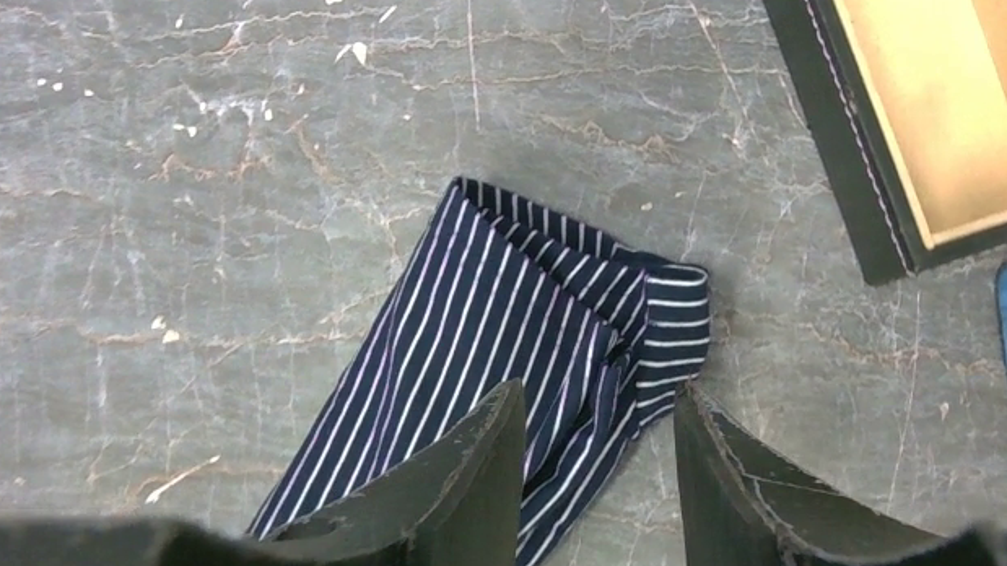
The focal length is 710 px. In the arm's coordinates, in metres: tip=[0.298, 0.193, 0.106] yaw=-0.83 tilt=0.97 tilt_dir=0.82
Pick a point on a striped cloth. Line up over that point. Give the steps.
Striped cloth: at (531, 301)
Going straight down, the gripper lands at: (630, 387)
Error right in the image: about -0.033 m
Error up in the image: about 0.029 m
Image right, in the arm's axes = (cos(yaw), sin(yaw)) = (cos(-0.83), sin(-0.83)) = (0.675, -0.738)
Image up, in the arm's axes = (-sin(yaw), cos(yaw)) = (0.738, 0.675)
Move = error right * image right + error up * image up = -0.033 * (0.675, -0.738) + 0.029 * (0.738, 0.675) = (-0.001, 0.044) m
Target = tip + move = (0.298, 0.193) + (-0.001, 0.044) = (0.297, 0.237) m
Distance to move = sqrt((-0.001)^2 + 0.044^2) = 0.044 m
Lined up to begin with (within 0.02 m)? 0.044 >= 0.02, so no
